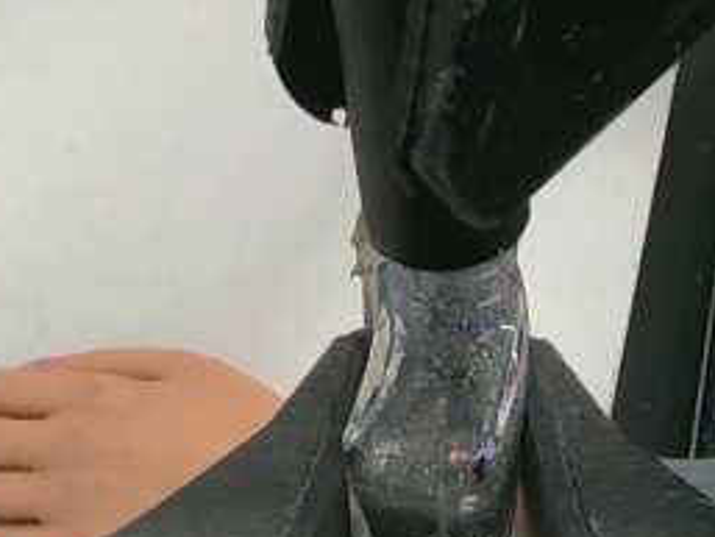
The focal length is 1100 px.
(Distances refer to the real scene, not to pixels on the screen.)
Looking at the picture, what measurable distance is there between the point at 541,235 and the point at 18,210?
22.7 cm

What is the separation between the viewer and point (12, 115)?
1.668 ft

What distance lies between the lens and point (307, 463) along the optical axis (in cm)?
10.1

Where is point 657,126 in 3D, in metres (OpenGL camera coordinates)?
(0.152, 0.072, -0.538)

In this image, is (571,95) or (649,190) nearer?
(571,95)

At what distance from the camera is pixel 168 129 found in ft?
1.674

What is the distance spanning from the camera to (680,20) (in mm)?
85

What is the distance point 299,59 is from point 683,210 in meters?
0.439

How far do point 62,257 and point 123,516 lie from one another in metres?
0.137

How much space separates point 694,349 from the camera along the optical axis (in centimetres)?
46.1

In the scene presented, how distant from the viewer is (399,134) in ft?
0.286

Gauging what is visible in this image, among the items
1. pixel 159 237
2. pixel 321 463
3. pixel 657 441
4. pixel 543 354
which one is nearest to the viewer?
pixel 321 463

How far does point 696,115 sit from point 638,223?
8.7 cm

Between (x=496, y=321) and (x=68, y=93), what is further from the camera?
(x=68, y=93)

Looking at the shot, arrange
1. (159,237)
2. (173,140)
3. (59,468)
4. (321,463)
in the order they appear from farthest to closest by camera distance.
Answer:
(173,140), (159,237), (59,468), (321,463)

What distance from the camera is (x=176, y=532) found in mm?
86

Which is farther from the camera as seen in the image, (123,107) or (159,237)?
(123,107)

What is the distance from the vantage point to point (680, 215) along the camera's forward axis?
0.505m

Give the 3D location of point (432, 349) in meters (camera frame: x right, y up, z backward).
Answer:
(0.008, -0.008, -0.111)

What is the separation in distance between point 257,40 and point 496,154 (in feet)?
1.576

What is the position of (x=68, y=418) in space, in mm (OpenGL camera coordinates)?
(-98, -51, -384)

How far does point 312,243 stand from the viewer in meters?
0.477

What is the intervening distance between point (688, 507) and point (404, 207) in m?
0.036
